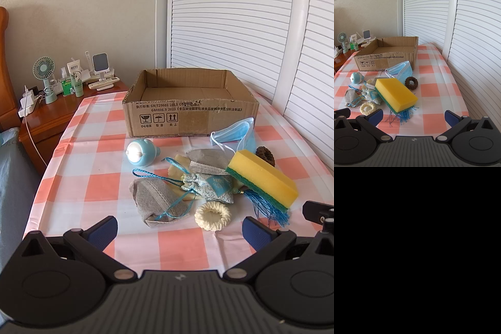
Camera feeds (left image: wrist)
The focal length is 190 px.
ok so the table near (100, 157) and the patterned sachet near (208, 189), which one is further away from the camera in this shot the table
ok so the grey pouch near (154, 201) and pixel (178, 163), which one is further away from the camera in this shot pixel (178, 163)
ok so pixel (220, 18) and pixel (32, 269), which one is further away from the camera in this shot pixel (220, 18)
ok so pixel (256, 94) and pixel (153, 240), which one is further away from the camera in this shot pixel (256, 94)
